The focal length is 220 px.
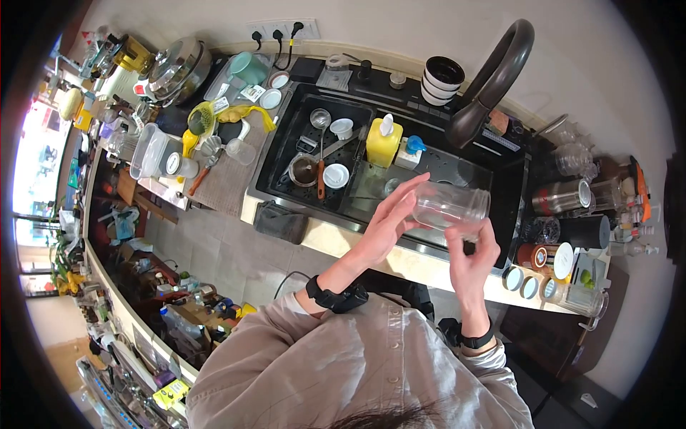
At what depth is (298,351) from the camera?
21.2cm

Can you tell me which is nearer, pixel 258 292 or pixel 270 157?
pixel 270 157

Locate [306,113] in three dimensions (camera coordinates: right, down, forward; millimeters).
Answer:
(-128, -301, 636)

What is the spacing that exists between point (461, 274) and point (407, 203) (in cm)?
12.3

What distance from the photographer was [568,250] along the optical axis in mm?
366

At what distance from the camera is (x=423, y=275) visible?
511mm

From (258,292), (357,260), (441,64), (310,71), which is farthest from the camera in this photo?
(258,292)

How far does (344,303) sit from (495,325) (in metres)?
1.225

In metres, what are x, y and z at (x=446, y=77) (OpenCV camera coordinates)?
(0.236, -0.315, 0.418)

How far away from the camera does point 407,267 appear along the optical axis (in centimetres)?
51.2

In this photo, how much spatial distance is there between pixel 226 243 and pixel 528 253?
5.341 feet

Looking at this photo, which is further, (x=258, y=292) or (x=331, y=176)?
(x=258, y=292)

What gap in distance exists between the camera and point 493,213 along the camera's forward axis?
612mm

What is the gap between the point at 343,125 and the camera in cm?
62.8

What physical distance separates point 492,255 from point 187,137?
0.776 meters

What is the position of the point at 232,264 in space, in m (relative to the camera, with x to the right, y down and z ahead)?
(-0.757, 0.367, 1.276)

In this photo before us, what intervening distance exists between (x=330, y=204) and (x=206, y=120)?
433 mm

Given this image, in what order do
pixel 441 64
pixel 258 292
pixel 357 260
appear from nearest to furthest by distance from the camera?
pixel 357 260, pixel 441 64, pixel 258 292

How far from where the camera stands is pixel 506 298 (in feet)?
1.506

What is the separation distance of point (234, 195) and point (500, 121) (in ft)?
2.422

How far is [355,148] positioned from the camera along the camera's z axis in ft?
2.108

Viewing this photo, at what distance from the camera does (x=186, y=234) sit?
1385 mm

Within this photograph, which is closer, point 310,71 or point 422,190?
point 422,190
